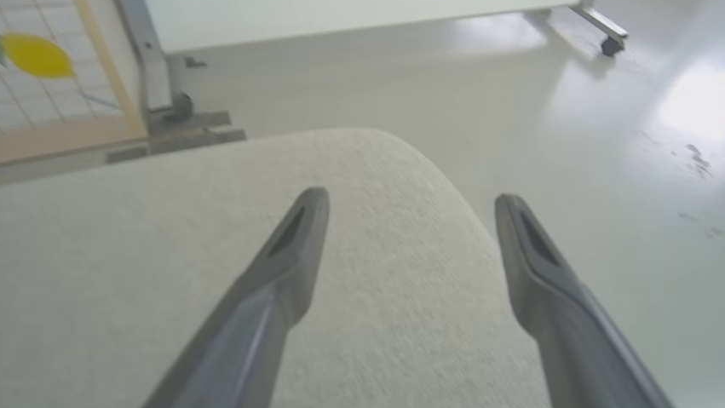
Q1. Depth estimate for pixel (54, 386), please. Report lengths in centimetres. Round it.
A1. 22 centimeters

Q2. Note to self: check how much farther pixel (169, 55) is from the camera than pixel (34, 106). Report lengths in centimetres. Round it.
A2. 18 centimeters

Q3. In this picture, how far from the camera is pixel (648, 30), in centimetres? Round it.
A3. 122 centimeters

